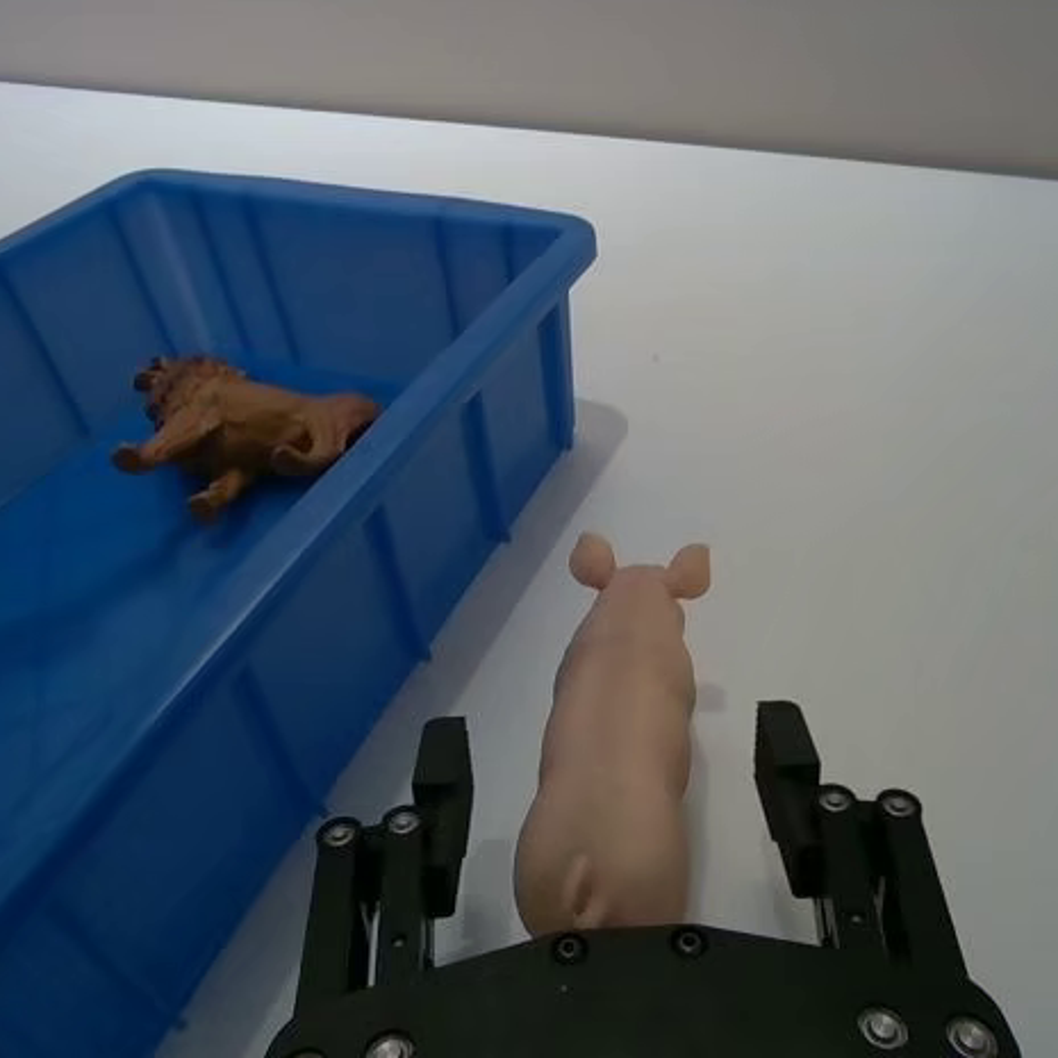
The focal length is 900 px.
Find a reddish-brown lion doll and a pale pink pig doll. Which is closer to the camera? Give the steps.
Reddish-brown lion doll: pixel (240, 415), depth ≈ 27.4 cm
Pale pink pig doll: pixel (615, 731), depth ≈ 15.8 cm
Depths: 15.8 < 27.4
Answer: pale pink pig doll
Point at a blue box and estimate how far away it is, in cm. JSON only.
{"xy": [535, 237], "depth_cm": 26.8}
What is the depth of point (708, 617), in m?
0.247
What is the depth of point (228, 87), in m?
0.599
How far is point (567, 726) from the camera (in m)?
0.162
